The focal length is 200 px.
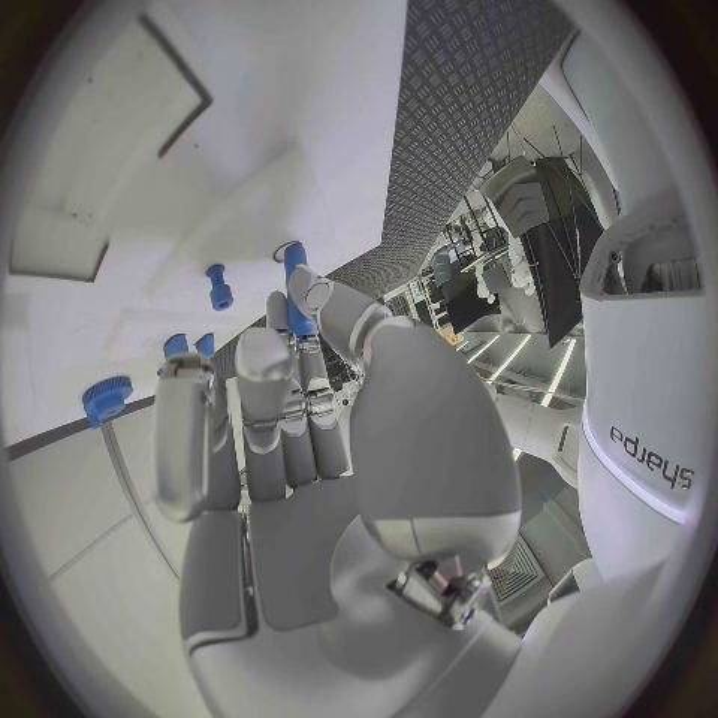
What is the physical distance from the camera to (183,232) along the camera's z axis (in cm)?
6.6

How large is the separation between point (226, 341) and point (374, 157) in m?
0.25

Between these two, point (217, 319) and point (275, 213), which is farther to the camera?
point (217, 319)

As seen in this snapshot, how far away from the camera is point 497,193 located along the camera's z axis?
102.7 centimetres

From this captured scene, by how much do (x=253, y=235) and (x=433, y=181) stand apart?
15.7 cm

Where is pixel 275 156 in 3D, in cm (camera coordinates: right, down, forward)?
(-3.2, -6.9, 6.6)

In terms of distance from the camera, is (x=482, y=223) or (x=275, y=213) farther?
(x=482, y=223)

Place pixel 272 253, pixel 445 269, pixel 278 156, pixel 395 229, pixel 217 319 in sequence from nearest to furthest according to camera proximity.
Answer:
pixel 278 156
pixel 272 253
pixel 217 319
pixel 395 229
pixel 445 269

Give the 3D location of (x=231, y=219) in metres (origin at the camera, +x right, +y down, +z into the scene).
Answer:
(-0.059, -0.054, 0.079)

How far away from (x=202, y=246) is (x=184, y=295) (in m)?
0.04

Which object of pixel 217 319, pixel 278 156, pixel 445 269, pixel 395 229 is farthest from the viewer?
pixel 445 269

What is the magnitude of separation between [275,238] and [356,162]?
61mm

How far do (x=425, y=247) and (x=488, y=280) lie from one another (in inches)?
97.91

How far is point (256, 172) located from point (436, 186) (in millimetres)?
164

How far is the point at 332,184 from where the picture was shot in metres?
0.10

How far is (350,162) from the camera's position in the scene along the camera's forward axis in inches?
3.57

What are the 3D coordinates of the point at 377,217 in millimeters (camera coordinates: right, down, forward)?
(24, -101, 164)

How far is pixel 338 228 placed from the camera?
147mm

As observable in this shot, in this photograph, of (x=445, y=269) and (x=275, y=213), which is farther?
(x=445, y=269)

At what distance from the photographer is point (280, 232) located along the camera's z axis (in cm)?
11.2

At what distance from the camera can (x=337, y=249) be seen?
0.586 feet

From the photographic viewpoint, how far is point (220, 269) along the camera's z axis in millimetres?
102

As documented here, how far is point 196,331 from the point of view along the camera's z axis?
153 millimetres
